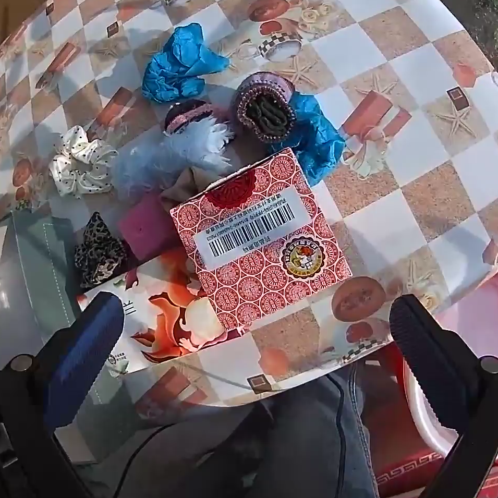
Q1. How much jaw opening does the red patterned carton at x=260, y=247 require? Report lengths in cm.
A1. Just about 7.5 centimetres.

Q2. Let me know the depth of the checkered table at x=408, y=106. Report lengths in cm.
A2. Approximately 30.8 centimetres.

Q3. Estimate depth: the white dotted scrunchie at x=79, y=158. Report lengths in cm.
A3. 34.1 centimetres or so.

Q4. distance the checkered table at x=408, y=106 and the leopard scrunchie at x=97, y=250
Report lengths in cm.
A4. About 37.4 centimetres apart.

